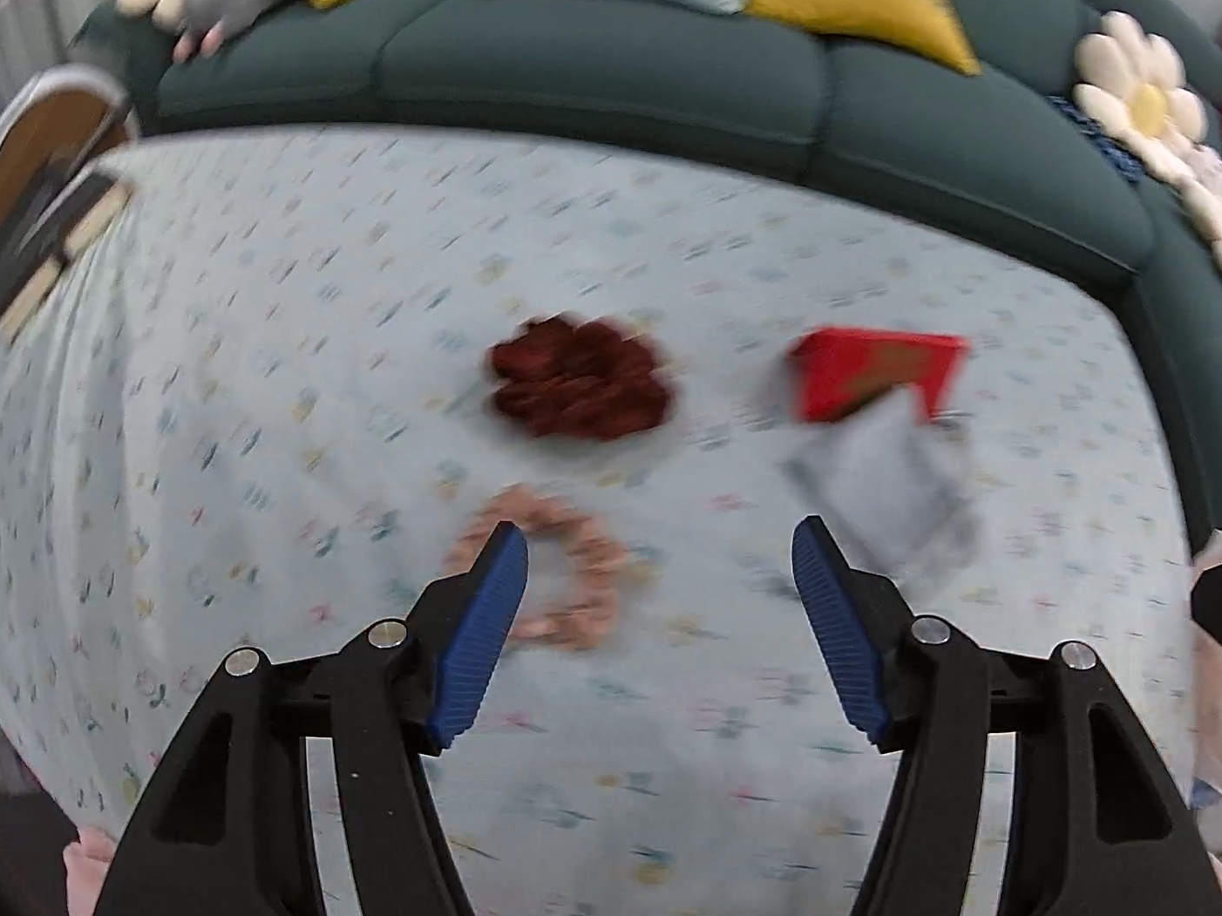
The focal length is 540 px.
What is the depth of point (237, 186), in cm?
33.7
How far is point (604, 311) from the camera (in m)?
0.301
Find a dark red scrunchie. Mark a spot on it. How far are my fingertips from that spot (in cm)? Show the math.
Where the fingertips would meet: at (656, 525), depth ~ 13.1 cm
Dark red scrunchie: at (578, 377), depth ~ 25.5 cm
Ahead = object depth - fingertip depth = 25.5 - 13.1 = 12.4 cm
Right of the fingertips ~ -3.7 cm
Down from the fingertips ~ -3.9 cm
Straight-line distance = sqrt(ahead**2 + right**2 + down**2) = sqrt(12.4**2 + (-3.7)**2 + (-3.9)**2) = 13.5 cm
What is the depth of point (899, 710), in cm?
6.2
